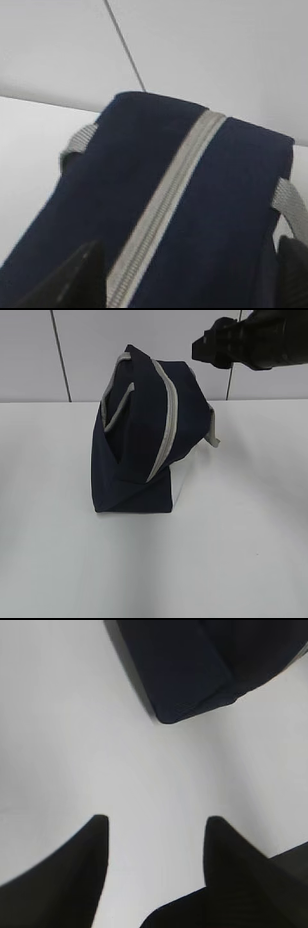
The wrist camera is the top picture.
Report fingertip-to-zipper seen at column 161, row 206 range.
about 10.1 cm
Robot self-check: advance 10 cm in gripper direction; still short of the bag seen at column 209, row 275? (yes/no)
no
Give the two-axis move, ignoring depth, that centers the gripper on the bag seen at column 209, row 275.
right: 1.0 cm / down: 4.7 cm
